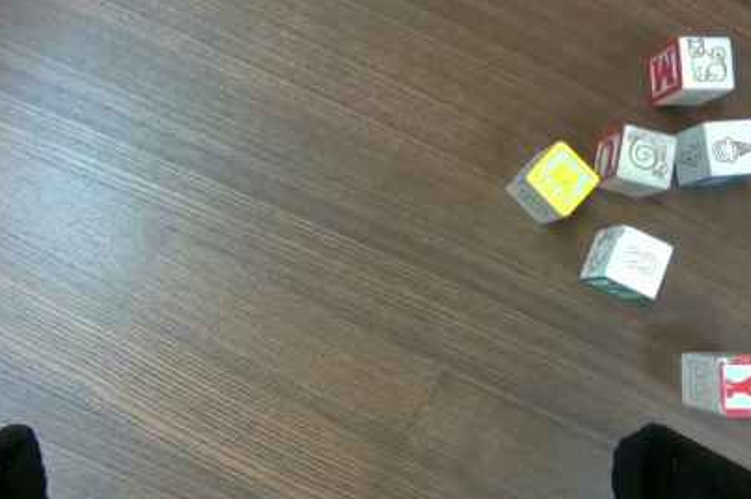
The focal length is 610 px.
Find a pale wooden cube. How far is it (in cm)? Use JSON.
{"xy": [725, 378], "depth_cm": 31.0}
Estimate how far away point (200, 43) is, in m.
0.337
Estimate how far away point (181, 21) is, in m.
0.338
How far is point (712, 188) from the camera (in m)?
0.353
